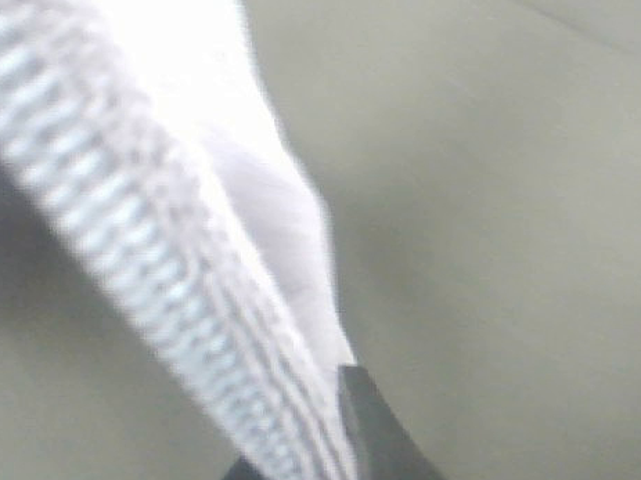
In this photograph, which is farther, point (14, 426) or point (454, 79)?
point (454, 79)

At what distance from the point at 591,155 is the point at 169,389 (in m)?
0.212

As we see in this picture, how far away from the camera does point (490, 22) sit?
340 millimetres

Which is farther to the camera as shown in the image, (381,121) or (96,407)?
(381,121)

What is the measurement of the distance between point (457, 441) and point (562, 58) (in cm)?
19.1

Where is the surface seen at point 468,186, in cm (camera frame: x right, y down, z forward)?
(6.5, -2.4, 30.6)

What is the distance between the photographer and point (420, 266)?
11.41 inches

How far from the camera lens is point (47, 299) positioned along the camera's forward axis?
0.876 ft

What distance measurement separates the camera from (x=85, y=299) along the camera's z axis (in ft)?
0.882

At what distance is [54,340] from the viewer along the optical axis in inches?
10.33

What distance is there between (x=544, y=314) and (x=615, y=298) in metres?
0.033

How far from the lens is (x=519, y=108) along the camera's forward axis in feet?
1.061

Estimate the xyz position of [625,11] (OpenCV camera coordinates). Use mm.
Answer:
(153, -115, 351)

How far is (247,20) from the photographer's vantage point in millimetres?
325

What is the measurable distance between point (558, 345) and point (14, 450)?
21.1cm

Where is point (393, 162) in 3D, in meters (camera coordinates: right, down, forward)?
(0.032, -0.034, 0.306)

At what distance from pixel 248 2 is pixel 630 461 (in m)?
0.258

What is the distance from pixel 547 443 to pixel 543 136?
0.137 metres

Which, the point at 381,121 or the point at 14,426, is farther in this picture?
the point at 381,121

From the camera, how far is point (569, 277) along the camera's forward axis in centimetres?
29.6

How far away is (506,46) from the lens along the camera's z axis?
0.335 metres
